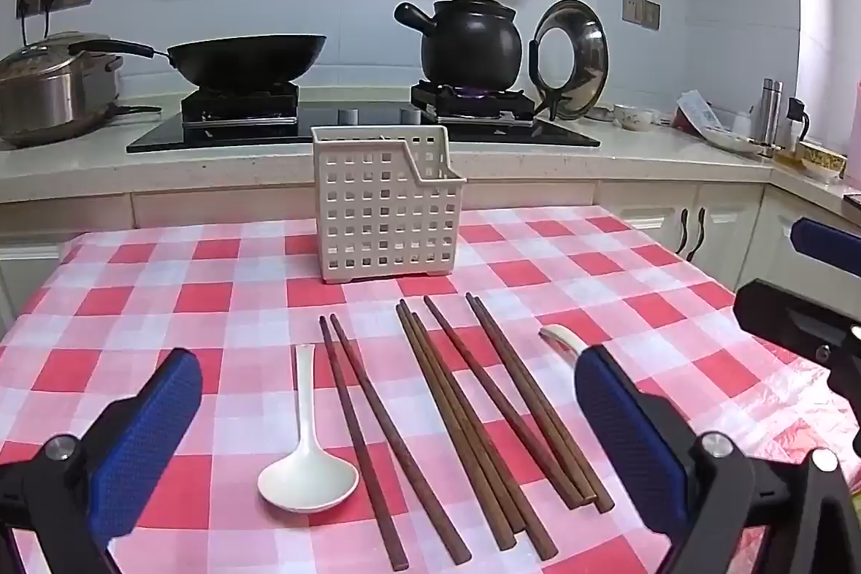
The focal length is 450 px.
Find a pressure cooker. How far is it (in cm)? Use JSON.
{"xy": [48, 93], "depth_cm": 64.6}
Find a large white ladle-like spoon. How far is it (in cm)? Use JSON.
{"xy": [305, 447], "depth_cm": 25.2}
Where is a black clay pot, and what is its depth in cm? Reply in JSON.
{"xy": [468, 38], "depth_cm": 80.0}
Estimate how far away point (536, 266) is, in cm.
50.9
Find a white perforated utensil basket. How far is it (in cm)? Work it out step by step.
Pixel: (388, 202)
Opposite edges: (316, 206), (462, 195)
Apparent span = sqrt((462 - 316)^2 + (206 - 195)^2) = 146 px
Real span ≈ 14.5 cm
Distance from the camera = focal length * real span / apparent span = 450 * 14.5 / 146 = 44.7 cm
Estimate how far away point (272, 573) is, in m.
0.173
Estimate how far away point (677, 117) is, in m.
1.211
